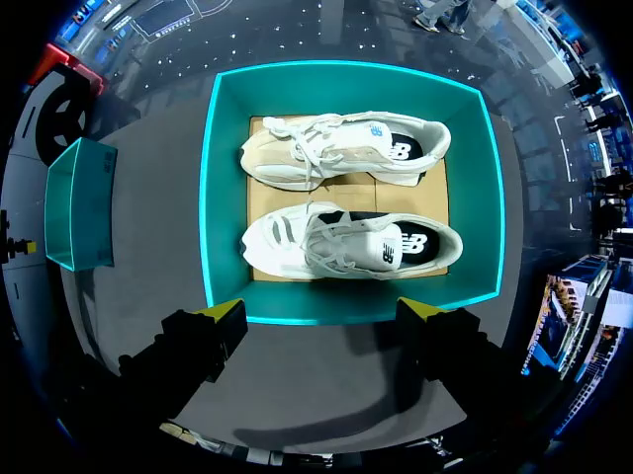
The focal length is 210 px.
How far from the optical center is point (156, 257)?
0.33 meters

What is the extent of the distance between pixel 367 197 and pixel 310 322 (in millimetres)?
216

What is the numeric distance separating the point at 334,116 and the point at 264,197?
170 mm

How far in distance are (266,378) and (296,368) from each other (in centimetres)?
7.4

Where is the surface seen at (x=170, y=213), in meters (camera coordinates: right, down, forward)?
(-0.292, -0.027, 0.332)

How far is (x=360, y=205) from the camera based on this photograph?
1.089 ft

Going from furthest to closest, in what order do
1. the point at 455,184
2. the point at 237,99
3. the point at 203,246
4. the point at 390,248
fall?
the point at 455,184 → the point at 237,99 → the point at 390,248 → the point at 203,246

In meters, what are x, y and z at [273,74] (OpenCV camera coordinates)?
(-0.060, -0.193, 0.208)

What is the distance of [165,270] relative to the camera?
1.096 feet

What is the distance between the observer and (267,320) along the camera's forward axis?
0.20 m

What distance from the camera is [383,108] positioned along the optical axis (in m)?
0.29

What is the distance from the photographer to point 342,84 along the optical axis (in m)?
0.24

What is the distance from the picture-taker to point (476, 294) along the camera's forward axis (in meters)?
0.21

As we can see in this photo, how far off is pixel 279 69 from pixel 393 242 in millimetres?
249

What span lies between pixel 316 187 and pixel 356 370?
1.174ft

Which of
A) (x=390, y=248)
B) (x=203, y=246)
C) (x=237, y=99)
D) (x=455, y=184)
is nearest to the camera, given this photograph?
(x=203, y=246)

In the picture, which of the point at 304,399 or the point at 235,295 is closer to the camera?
the point at 235,295

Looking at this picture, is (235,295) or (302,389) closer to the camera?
(235,295)

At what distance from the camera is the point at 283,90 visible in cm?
24.7

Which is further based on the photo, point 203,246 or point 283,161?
point 283,161

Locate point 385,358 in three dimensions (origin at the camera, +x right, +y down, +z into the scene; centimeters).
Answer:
(12.8, 26.2, 34.4)

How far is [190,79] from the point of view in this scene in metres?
0.32

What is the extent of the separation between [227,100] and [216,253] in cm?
20.0
